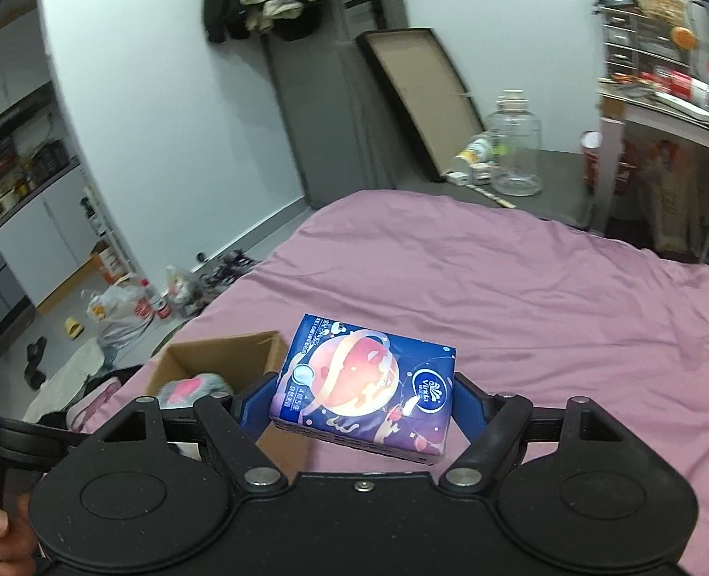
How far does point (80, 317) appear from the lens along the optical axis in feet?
4.770

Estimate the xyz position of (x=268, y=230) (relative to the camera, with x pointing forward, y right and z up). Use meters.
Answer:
(1.612, -0.415, 0.278)

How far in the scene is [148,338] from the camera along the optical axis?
1205 millimetres

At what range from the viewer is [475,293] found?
413 mm

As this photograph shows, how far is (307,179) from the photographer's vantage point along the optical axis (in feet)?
5.435

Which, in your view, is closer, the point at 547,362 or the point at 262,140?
the point at 547,362

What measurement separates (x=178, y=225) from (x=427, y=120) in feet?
3.456

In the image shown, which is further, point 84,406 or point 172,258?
point 172,258

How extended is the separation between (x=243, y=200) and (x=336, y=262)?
112.2 centimetres

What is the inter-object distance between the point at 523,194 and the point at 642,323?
0.403 meters

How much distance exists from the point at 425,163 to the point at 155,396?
27.93 inches

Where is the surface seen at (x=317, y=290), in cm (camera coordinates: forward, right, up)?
(48.2, -5.1, -0.3)

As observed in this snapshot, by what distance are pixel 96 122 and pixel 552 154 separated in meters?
1.486

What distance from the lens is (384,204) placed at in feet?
2.063

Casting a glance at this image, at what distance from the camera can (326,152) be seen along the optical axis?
1450 mm

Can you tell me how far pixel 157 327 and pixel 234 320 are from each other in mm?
998

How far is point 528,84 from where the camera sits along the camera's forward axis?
74.2 cm

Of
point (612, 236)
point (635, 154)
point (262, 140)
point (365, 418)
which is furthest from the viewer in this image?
point (262, 140)

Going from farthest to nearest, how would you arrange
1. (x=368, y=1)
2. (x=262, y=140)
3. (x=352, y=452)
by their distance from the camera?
(x=262, y=140), (x=368, y=1), (x=352, y=452)

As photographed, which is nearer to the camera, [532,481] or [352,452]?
[532,481]

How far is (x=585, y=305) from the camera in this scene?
345 mm

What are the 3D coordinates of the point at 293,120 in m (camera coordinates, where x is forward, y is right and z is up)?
(1.447, -0.287, 0.778)

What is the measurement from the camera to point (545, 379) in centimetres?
29.2
